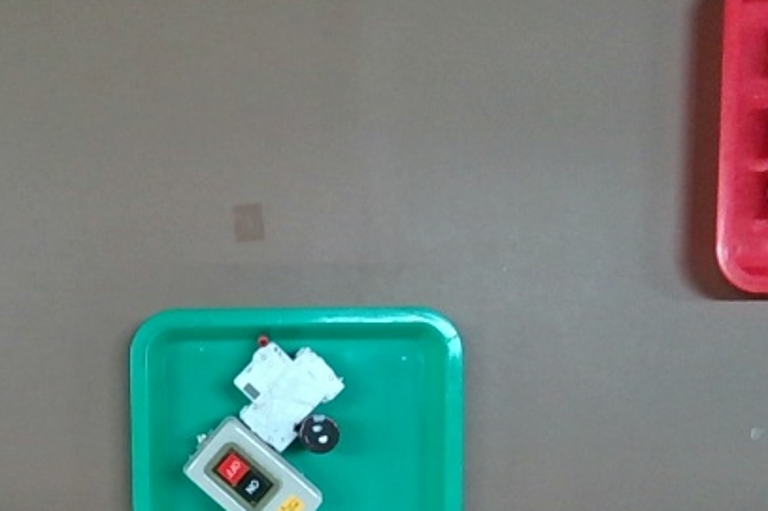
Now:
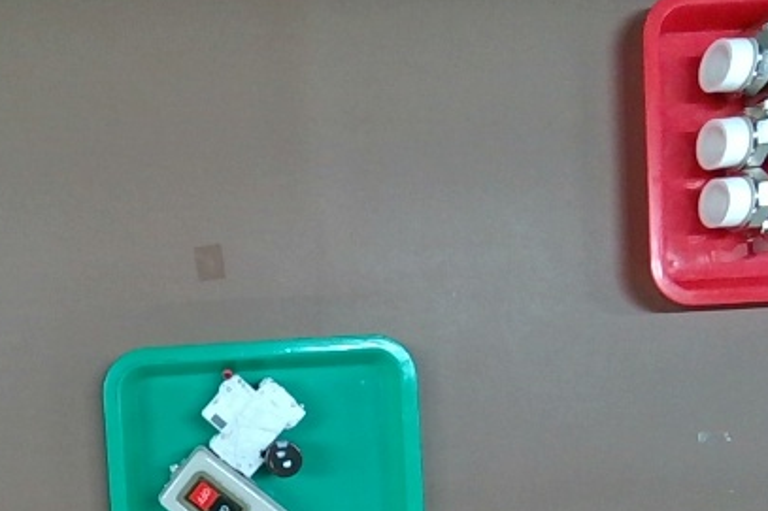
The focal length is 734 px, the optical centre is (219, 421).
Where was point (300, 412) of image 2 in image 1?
[339, 385]
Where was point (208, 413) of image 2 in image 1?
[241, 382]
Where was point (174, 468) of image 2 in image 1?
[201, 438]
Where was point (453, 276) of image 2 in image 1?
[505, 250]
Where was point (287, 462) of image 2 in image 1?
[323, 438]
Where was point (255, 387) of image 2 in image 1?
[292, 356]
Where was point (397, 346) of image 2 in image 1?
[443, 320]
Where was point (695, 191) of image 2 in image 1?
[765, 173]
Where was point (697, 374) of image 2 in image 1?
[754, 367]
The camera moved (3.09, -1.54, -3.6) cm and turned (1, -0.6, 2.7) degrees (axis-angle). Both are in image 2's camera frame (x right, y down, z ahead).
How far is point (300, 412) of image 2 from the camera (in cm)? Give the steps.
Match in image 1: (339, 385)
Lens distortion: small
Corrected for the turn = (339, 385) rotated by (-1, 0.6, -2.7) degrees = (345, 392)
Shift in x = 345 - 300 = 45 px
Pixels from centre = 345 - 219 = 126 px
Depth = (focal length * move right - pixels from centre * move ahead) / shift = (734 * 3.09 - 126 * (-3.6)) / 45 = (2268.06 - (-453.6)) / 45 = 2721.66 / 45 = 60.5 cm
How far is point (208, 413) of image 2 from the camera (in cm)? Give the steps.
Match in image 1: (241, 382)
Lens distortion: small
Corrected for the turn = (241, 382) rotated by (-1, 0.6, -2.7) degrees = (247, 394)
Shift in x = 247 - 208 = 39 px
Pixels from centre = 247 - 219 = 28 px
Depth = (focal length * move right - pixels from centre * move ahead) / shift = (734 * 3.09 - 28 * (-3.6)) / 39 = (2268.06 - (-100.8)) / 39 = 2368.86 / 39 = 60.7 cm
